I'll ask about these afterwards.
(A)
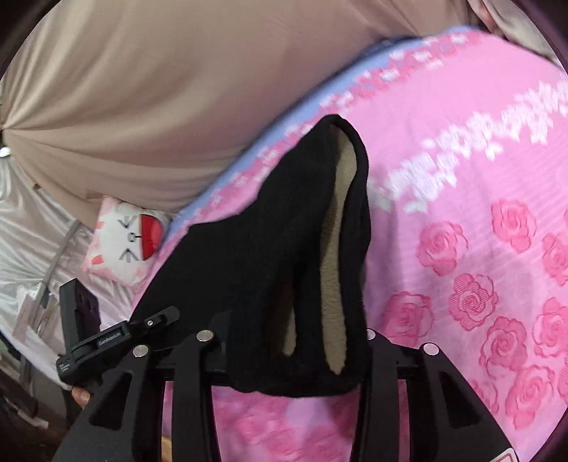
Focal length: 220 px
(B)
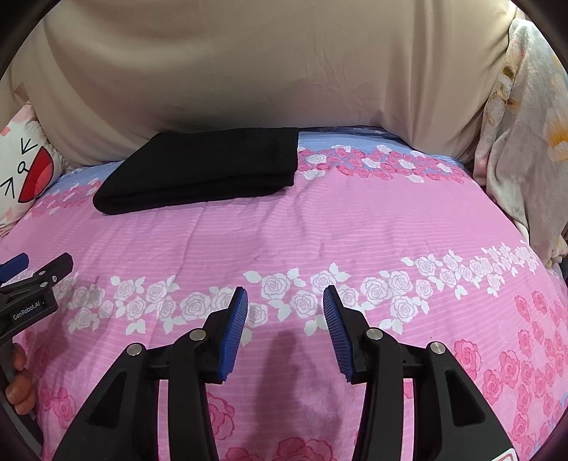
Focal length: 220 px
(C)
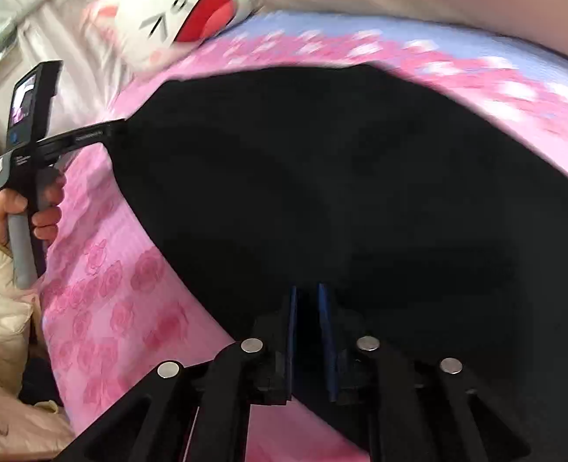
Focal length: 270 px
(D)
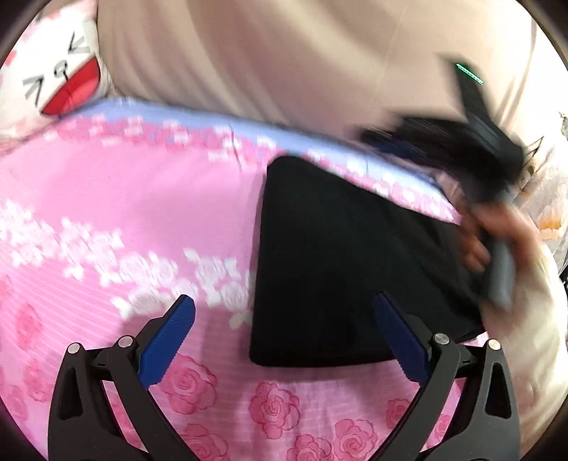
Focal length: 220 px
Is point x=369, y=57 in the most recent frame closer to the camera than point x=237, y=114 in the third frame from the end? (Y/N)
Y
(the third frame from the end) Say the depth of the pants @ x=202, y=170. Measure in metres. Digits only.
0.233
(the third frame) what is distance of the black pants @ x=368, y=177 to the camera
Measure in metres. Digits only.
0.143
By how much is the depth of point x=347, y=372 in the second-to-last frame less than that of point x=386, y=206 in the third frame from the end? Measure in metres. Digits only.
0.190
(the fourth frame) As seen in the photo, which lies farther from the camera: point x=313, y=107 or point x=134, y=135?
point x=313, y=107
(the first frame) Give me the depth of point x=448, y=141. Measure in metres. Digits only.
0.141
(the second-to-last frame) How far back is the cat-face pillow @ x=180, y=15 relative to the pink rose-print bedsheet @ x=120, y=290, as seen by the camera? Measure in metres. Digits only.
0.272
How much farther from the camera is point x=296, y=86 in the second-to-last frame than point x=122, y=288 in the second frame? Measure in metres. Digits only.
0.054
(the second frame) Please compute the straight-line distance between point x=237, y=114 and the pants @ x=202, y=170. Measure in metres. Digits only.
0.197
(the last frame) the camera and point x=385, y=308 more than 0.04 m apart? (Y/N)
Y
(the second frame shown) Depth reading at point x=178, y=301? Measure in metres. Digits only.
0.154
